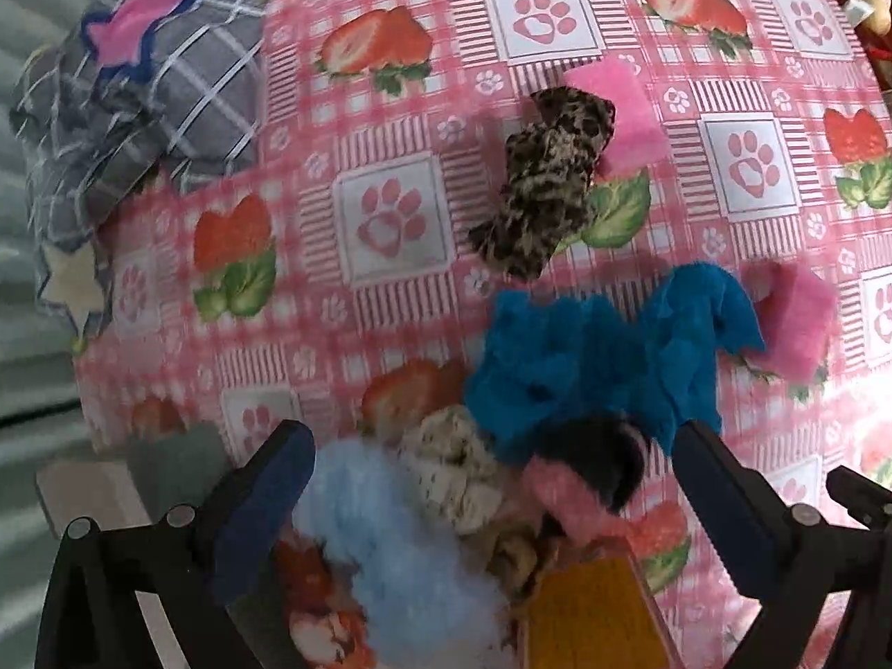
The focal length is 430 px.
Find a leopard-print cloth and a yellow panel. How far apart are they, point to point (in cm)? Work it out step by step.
Leopard-print cloth: pixel (550, 183), depth: about 17.2 cm
Yellow panel: pixel (595, 634), depth: about 15.9 cm
Offset in the image plane: about 21.5 cm
Depth offset = 17.2 - 15.9 = 1.3 cm
Total distance = sqrt(offset in the image plane^2 + depth offset^2) = sqrt(21.5^2 + 1.3^2) = 21.5 cm
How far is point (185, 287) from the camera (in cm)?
26.2
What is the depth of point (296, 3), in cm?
25.7
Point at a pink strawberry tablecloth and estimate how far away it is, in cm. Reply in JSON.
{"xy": [433, 3], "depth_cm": 25.1}
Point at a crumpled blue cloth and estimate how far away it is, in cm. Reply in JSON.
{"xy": [599, 357], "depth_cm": 22.3}
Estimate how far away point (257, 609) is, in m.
0.210
